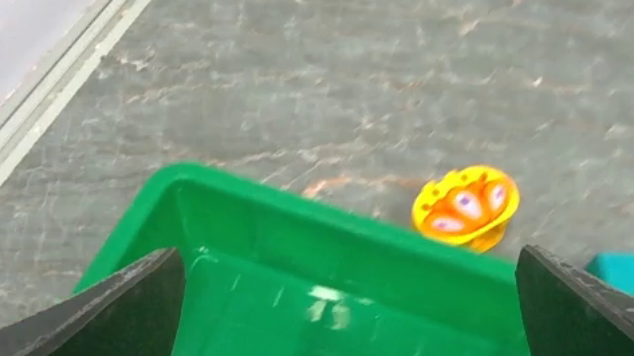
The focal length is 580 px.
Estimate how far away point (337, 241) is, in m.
0.28
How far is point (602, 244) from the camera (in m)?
0.35
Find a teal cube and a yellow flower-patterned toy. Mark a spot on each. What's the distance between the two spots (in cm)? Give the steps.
Teal cube: pixel (618, 268), depth ~ 31.1 cm
Yellow flower-patterned toy: pixel (464, 205), depth ~ 32.0 cm
Gap across the image ~ 8.8 cm
Depth gap = 32.0 - 31.1 = 0.9 cm
Distance = sqrt(gap across the image**2 + depth gap**2) = sqrt(8.8**2 + 0.9**2) = 8.8 cm
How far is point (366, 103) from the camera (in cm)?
40.3
